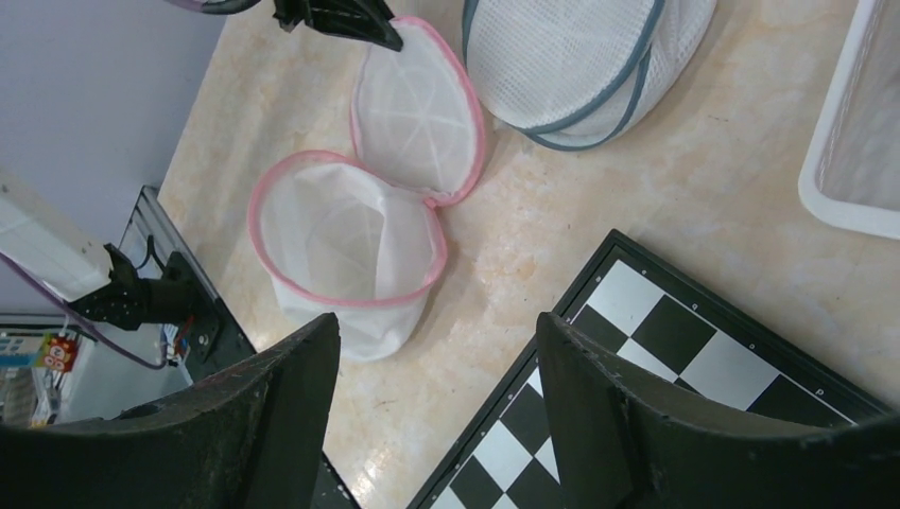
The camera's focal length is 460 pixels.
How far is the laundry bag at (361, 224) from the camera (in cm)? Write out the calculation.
Real span: about 25.6 cm
Edge pixels: (287, 315), (473, 90)
Apparent span = sqrt((473 - 287)^2 + (315 - 90)^2) = 292 px
Depth = focal length * real span / apparent span = 460 * 25.6 / 292 = 40.3 cm
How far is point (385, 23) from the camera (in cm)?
38.4
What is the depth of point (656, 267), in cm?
28.6
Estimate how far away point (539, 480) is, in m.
0.31
